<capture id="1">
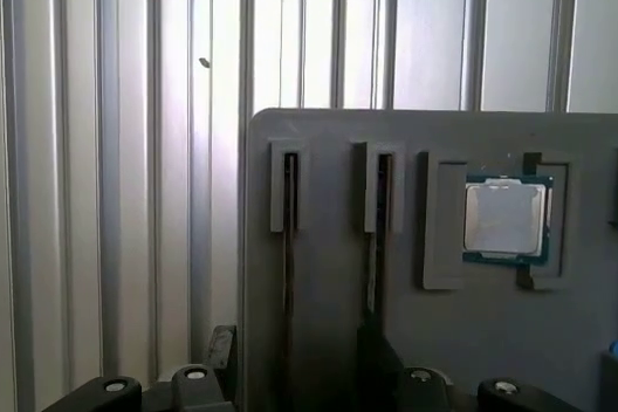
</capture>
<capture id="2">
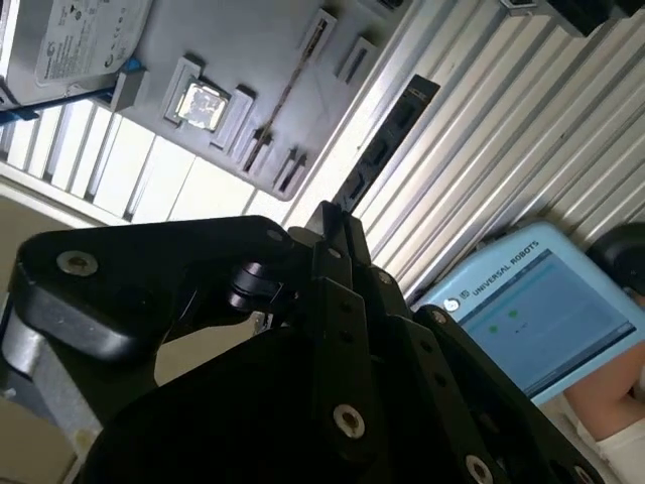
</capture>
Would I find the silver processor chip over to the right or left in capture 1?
right
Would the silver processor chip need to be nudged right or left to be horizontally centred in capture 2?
right
